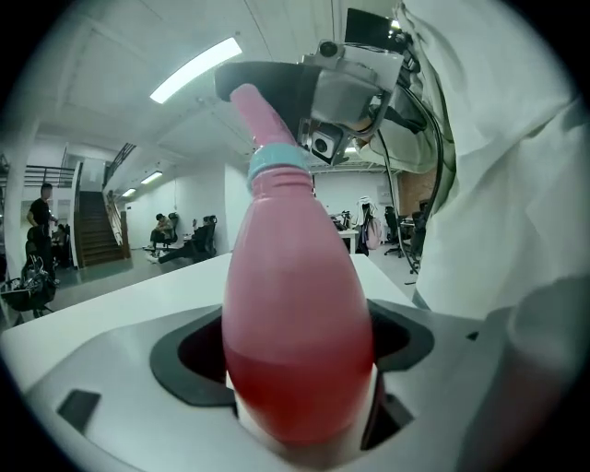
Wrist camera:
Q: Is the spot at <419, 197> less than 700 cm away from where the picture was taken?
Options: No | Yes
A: Yes
